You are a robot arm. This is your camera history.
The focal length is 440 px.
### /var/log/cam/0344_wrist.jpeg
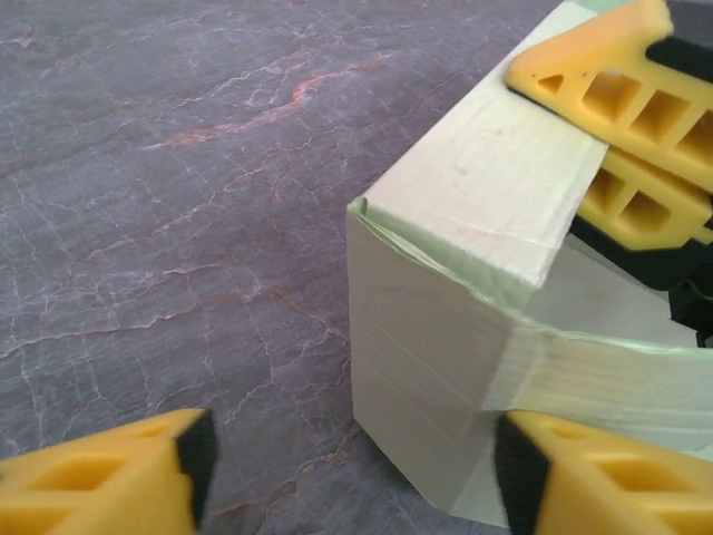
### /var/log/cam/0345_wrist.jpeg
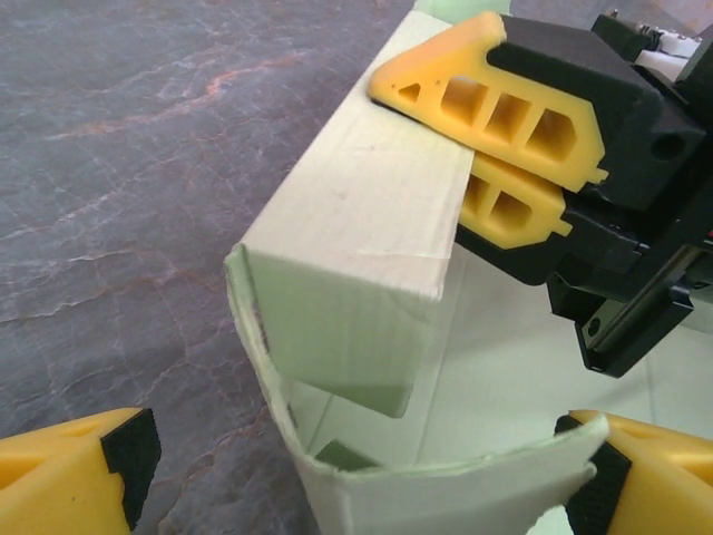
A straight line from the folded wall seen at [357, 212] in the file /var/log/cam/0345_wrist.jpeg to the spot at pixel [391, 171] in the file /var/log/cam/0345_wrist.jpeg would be 18 millimeters long.
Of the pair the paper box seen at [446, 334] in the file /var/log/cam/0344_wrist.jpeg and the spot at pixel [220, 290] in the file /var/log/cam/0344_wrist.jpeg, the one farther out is the spot at pixel [220, 290] in the file /var/log/cam/0344_wrist.jpeg.
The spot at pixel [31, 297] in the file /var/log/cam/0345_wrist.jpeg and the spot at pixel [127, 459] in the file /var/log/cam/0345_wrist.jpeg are 121 millimeters apart.
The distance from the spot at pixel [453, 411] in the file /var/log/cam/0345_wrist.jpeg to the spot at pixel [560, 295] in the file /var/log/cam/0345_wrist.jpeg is 66 millimeters.
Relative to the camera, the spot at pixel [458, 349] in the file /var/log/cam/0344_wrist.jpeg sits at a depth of 87 millimeters.
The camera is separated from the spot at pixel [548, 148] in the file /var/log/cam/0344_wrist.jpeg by 103 millimeters.
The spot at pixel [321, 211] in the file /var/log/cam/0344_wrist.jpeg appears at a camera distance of 221 millimeters.
